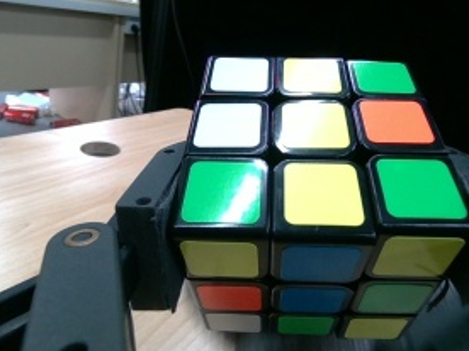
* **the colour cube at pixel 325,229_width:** 6.3 centimeters
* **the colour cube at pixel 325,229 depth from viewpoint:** 7.5 centimeters
